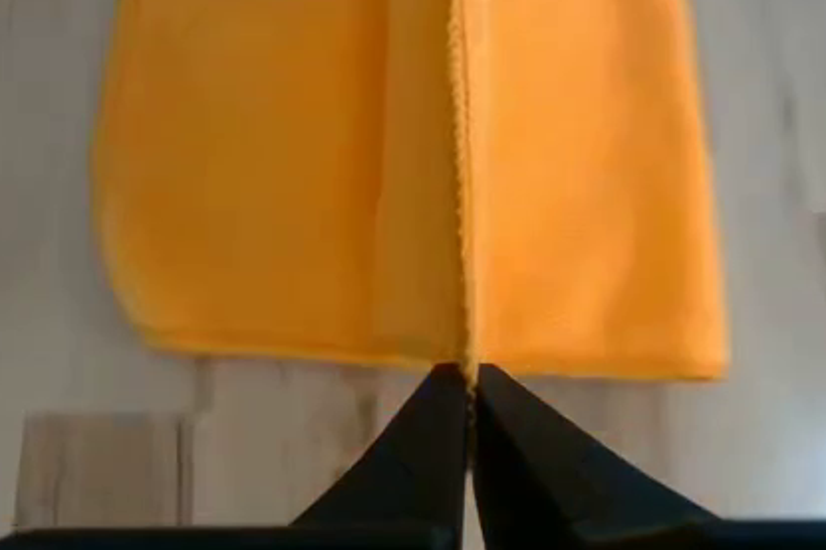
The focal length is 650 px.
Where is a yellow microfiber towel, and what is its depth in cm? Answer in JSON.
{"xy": [402, 167], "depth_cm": 19.2}
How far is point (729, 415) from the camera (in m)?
0.216
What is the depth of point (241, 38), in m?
0.190
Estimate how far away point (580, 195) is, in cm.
21.0
